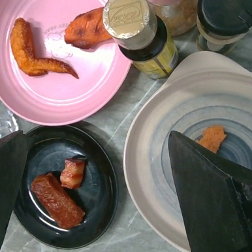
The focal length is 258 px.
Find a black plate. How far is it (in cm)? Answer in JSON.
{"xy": [100, 194], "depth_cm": 30.1}
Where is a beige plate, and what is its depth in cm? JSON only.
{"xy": [232, 145], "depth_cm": 25.4}
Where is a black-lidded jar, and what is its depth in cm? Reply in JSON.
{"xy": [228, 11], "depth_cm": 16.9}
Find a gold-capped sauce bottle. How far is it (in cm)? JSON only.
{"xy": [143, 35], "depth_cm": 14.8}
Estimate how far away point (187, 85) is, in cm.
26.0
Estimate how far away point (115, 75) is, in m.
0.28
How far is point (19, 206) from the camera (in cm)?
32.4
